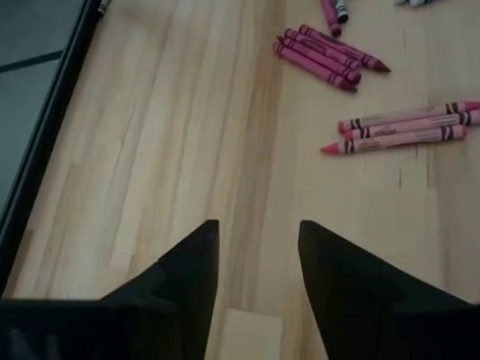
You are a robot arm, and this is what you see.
### To pass between the pink crayon located at 472,117 and the magenta crayon located at 285,53 without going around either, which side of the magenta crayon located at 285,53 should the fingers skim past, right or left?
right

### Which side of the pink crayon located at 472,117 needs a block so the magenta crayon located at 285,53 can't slide sideways into it, left or right, from the camera's view?
left

